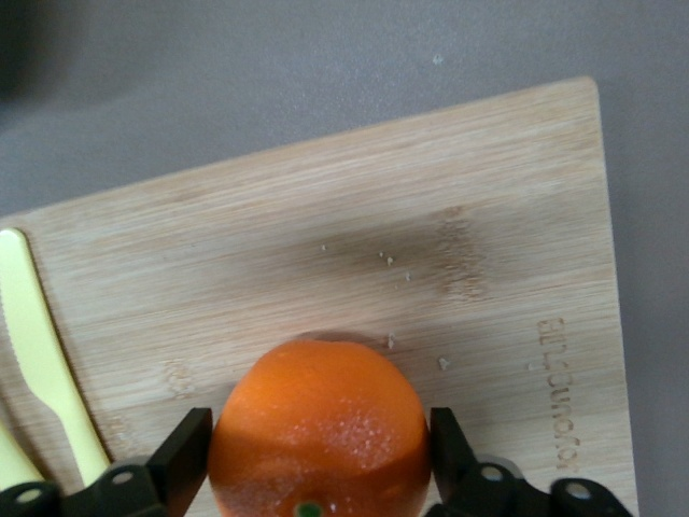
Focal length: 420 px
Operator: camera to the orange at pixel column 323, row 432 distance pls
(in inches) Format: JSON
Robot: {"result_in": 4.8}
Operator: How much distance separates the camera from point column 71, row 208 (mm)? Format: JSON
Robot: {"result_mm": 163}
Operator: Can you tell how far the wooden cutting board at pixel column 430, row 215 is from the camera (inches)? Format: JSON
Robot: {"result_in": 6.0}
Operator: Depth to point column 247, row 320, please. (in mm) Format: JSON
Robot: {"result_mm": 167}
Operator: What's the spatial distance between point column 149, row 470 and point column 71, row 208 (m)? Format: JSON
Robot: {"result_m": 0.107}
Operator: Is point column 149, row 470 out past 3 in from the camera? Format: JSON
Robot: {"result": true}
